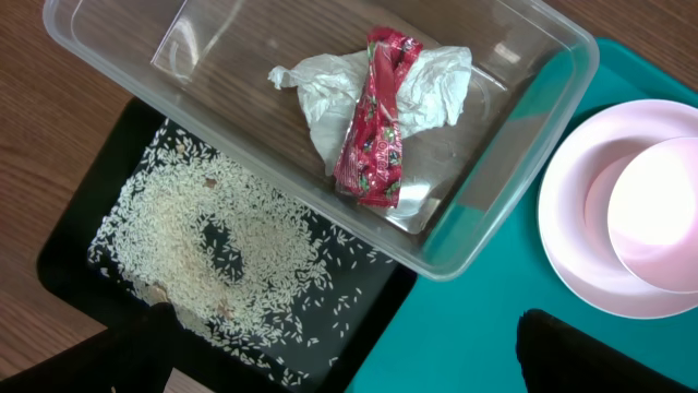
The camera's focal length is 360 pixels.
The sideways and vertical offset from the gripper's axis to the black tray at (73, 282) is 24 centimeters left and 13 centimeters down.
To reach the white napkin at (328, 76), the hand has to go left.
